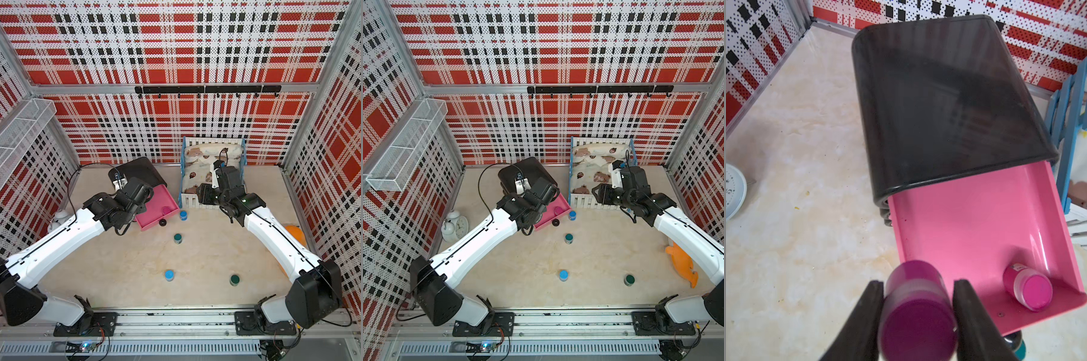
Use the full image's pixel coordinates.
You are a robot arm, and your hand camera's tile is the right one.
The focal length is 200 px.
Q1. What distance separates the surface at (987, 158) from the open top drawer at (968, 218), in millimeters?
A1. Around 72 mm.

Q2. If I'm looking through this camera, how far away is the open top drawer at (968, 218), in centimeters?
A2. Approximately 22.3 cm.

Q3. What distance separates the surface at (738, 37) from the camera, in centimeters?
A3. The surface at (738, 37) sits about 42.5 cm away.

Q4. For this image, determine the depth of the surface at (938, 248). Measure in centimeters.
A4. Depth: 21.7 cm.

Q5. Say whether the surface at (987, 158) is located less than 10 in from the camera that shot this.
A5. yep

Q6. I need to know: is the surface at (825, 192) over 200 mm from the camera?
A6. yep

